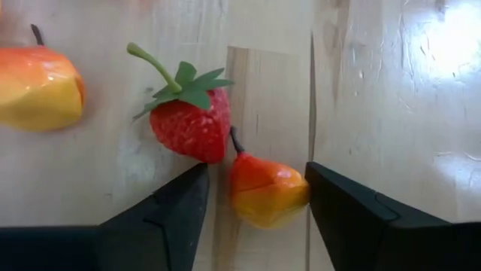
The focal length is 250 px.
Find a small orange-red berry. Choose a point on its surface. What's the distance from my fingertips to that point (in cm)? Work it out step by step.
Where the fingertips would meet: pixel (263, 175), depth ≈ 10.9 cm
Small orange-red berry: pixel (264, 193), depth ≈ 8.9 cm
Ahead = object depth − fingertip depth = 8.9 − 10.9 = -2.0 cm
Right of the fingertips ≈ -0.1 cm
Down from the fingertips ≈ 0.3 cm
Straight-line distance = √(ahead² + right² + down²) = √((-2.0)² + (-0.1)² + 0.3²) = 2.0 cm
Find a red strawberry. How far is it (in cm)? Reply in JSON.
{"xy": [189, 120], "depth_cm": 8.2}
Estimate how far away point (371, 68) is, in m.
0.131
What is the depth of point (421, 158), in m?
0.130
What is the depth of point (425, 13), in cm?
14.3
